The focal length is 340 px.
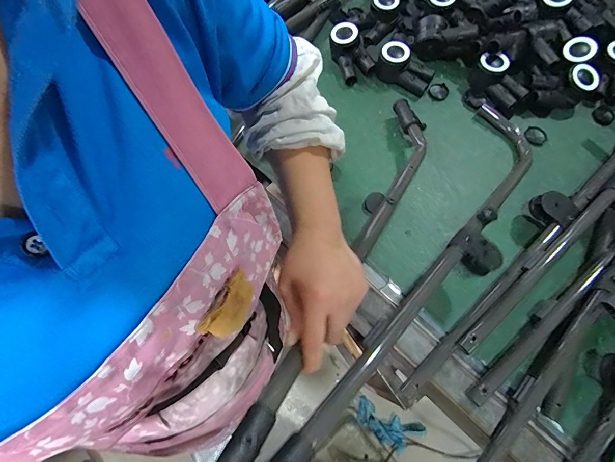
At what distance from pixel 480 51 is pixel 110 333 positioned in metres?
0.684

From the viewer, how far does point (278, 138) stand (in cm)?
34.8

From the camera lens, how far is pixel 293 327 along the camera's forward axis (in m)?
0.316

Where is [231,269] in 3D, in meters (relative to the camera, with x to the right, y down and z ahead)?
(-0.052, 0.026, 0.233)

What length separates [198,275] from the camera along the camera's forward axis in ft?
0.671

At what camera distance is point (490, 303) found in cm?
47.4

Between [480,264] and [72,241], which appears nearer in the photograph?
[72,241]

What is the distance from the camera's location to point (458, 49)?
633mm

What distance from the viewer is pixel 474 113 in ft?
2.005

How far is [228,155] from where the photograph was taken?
0.213 metres

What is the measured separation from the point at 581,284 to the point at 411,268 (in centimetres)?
22.5

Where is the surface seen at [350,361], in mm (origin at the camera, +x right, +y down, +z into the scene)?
(136, 414, 1080)

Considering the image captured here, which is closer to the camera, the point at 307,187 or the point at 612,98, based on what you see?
the point at 307,187

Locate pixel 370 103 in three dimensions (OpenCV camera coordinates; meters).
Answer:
(0.116, -0.234, 0.624)

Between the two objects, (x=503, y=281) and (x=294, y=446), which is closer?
(x=294, y=446)

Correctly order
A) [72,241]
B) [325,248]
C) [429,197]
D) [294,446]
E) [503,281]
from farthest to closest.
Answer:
[429,197], [503,281], [325,248], [294,446], [72,241]

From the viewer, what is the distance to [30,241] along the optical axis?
16.3 centimetres

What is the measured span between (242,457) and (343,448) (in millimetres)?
991

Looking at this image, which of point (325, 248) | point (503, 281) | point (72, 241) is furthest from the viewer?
point (503, 281)

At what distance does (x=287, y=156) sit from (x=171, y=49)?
0.172 metres

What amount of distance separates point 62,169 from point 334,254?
0.233 metres

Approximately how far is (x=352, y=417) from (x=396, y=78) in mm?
1035

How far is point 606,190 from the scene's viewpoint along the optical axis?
1.609 feet
